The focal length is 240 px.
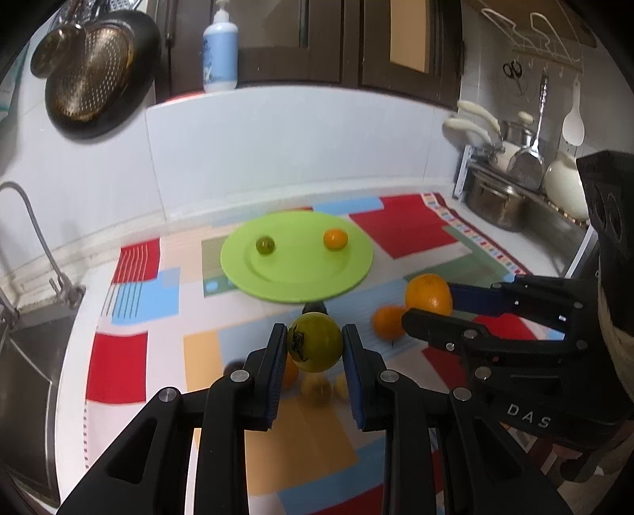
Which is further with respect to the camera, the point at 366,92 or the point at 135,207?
the point at 366,92

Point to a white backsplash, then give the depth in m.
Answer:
(297, 150), 0.403 m

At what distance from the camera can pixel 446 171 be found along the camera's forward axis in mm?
565

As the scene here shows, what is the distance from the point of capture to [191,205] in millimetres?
387

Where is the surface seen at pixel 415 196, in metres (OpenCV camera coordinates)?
(0.245, -0.176, 0.535)

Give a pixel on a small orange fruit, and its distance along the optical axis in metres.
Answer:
(335, 238), 0.356 metres

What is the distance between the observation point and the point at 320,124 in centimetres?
38.6

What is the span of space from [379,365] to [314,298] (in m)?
0.188

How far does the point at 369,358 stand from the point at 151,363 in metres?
0.244

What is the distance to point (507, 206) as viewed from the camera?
17.41 inches

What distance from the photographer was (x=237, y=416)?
2.36 inches

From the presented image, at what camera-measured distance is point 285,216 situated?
1.389 ft

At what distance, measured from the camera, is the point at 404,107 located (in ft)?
1.348

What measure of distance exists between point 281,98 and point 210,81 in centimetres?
12.4

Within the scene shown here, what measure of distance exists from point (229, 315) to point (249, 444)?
15.2 centimetres

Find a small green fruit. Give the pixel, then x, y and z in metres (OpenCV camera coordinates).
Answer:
(265, 245), at (-0.069, -0.034, 0.343)

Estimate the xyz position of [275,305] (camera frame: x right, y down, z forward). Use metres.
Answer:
(-0.046, 0.043, 0.287)

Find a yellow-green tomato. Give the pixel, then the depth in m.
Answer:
(316,347), 0.104 m

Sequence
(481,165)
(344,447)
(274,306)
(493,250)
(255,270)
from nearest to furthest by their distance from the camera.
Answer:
(344,447) < (274,306) < (255,270) < (493,250) < (481,165)

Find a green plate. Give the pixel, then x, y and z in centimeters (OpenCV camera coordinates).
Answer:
[297, 273], at (-2.2, 0.6, 32.8)

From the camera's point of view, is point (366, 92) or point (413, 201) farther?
point (413, 201)

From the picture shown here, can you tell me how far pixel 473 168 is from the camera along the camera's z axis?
503mm
